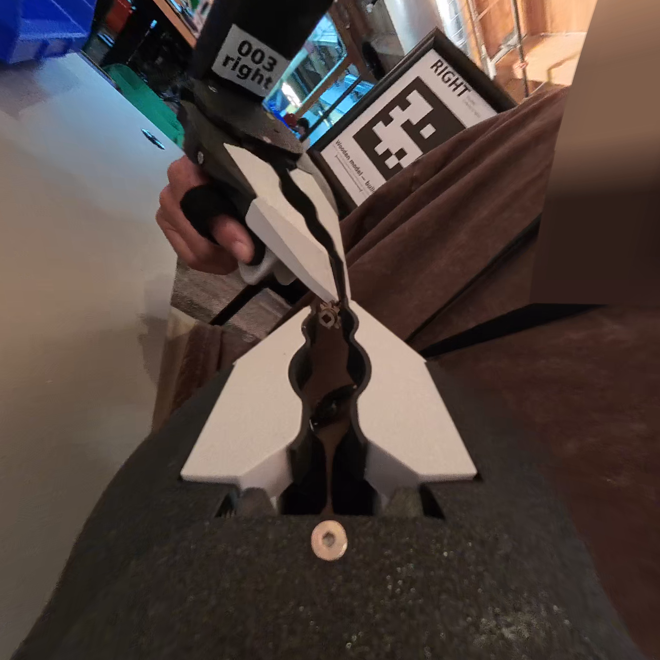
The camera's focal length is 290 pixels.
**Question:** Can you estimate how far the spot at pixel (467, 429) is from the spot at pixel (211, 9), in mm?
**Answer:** Just about 245 mm.

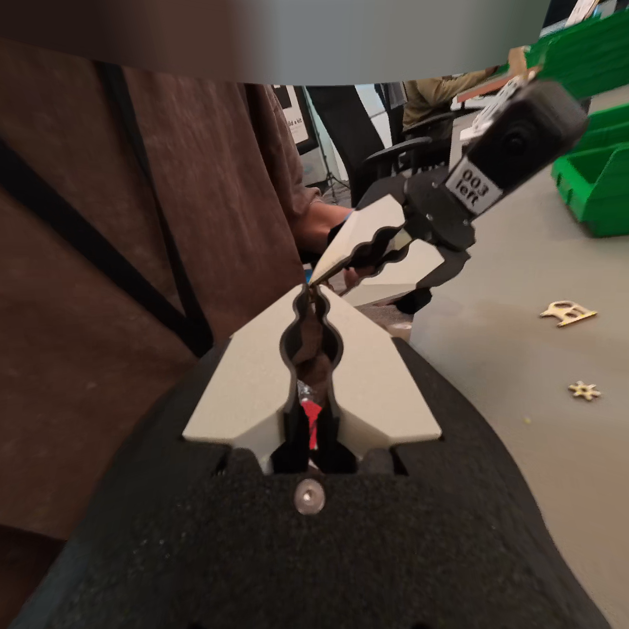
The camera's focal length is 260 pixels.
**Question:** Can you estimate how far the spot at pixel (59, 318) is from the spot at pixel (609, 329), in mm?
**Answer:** Just about 396 mm.

